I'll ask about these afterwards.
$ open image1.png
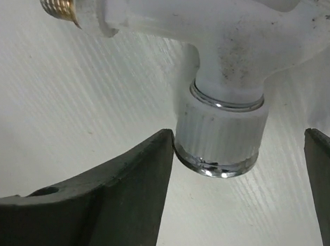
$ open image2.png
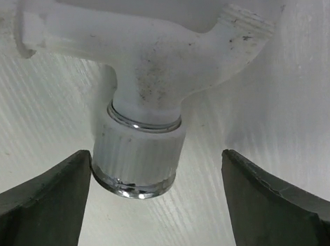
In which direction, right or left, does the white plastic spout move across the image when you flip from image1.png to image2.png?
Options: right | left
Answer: left
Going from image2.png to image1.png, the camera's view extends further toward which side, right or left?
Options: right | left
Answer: left
